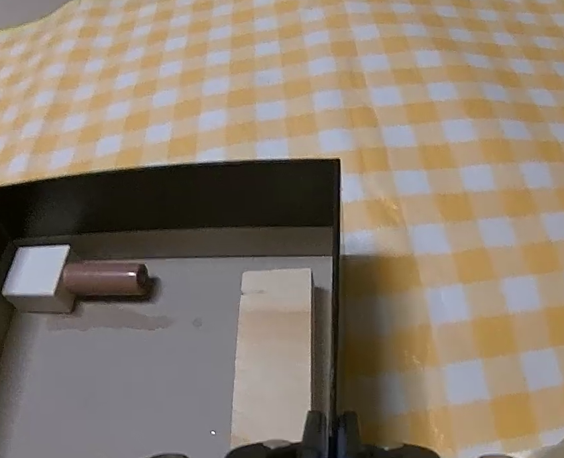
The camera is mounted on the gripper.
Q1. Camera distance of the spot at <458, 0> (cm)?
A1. approximately 38.2 centimeters

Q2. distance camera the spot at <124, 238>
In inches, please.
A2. approximately 9.7 inches

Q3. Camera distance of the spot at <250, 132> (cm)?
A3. approximately 30.7 centimeters

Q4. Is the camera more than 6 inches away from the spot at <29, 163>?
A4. yes

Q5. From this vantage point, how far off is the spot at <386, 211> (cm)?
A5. approximately 25.6 centimeters

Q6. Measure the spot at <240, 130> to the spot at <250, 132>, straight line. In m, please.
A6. approximately 0.008 meters

